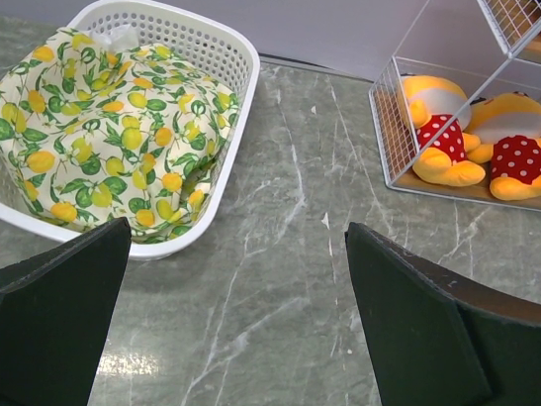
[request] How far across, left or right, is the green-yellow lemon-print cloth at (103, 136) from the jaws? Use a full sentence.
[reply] The left/right displacement of the green-yellow lemon-print cloth at (103, 136) relative to the tool tip is 5.8 inches to the left.
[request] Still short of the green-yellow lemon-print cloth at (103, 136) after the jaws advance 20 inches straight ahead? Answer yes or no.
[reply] no
